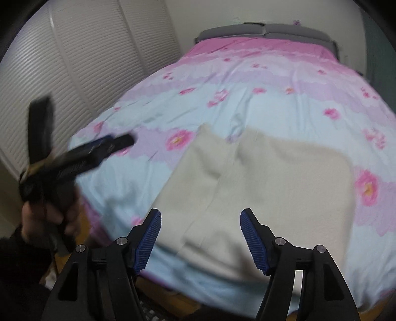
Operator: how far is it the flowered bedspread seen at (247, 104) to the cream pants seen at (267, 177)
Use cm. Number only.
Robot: 22.6
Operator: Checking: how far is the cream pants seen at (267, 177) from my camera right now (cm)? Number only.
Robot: 25.0
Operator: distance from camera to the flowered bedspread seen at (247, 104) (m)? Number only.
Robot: 0.369
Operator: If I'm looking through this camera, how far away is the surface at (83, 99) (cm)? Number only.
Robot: 98.4
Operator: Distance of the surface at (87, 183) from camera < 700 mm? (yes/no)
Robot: Yes
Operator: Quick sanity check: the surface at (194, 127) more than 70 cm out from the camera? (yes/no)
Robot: No
